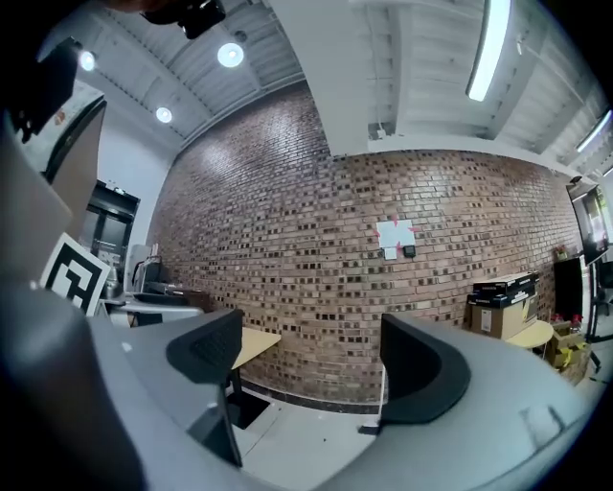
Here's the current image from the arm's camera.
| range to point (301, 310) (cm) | 117.3 |
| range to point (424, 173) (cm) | 106.1 |
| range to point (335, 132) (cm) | 113.7 |
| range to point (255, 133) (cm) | 203.9 |
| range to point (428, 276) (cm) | 90.9 |
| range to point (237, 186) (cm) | 181.7 |
